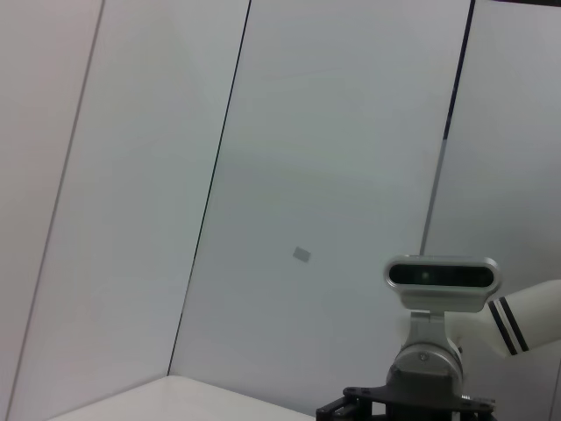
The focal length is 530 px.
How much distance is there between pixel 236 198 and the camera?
0.905 m

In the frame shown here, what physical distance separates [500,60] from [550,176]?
0.247m

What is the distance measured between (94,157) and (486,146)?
0.746m

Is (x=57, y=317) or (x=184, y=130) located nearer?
(x=57, y=317)

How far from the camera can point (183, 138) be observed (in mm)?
812

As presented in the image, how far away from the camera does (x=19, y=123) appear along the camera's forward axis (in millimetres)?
511

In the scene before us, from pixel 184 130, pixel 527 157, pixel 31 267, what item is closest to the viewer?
pixel 31 267

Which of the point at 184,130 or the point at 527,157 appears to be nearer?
the point at 184,130

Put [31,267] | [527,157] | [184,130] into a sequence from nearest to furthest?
[31,267], [184,130], [527,157]

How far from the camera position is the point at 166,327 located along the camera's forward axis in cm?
86.4

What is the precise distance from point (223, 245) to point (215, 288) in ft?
0.241

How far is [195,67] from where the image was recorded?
813 millimetres

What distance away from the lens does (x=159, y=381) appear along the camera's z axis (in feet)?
2.816

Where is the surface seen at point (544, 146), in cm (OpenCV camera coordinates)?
(51.2, -12.7, 102.2)

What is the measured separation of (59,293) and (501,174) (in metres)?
0.815

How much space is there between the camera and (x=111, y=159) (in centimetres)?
65.0

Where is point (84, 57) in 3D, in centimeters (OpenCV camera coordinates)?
(-20.3, -16.7, 57.7)

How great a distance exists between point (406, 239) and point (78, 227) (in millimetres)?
495

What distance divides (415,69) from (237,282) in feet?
1.493

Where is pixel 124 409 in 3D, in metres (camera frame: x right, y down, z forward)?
(-0.199, 0.261, 0.717)

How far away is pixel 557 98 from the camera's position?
1028 mm

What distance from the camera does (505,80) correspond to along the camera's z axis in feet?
3.455
